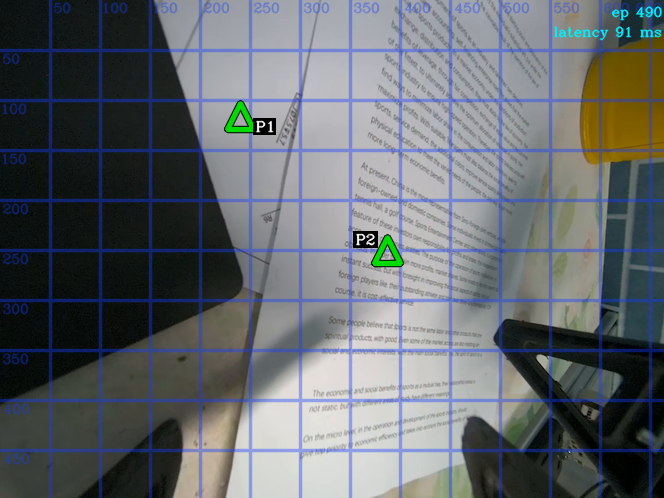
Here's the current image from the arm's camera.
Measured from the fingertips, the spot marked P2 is 7.7 centimeters away.
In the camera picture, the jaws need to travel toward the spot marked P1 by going up.
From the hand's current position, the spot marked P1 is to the left.
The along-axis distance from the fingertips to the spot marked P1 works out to 4.2 centimeters.
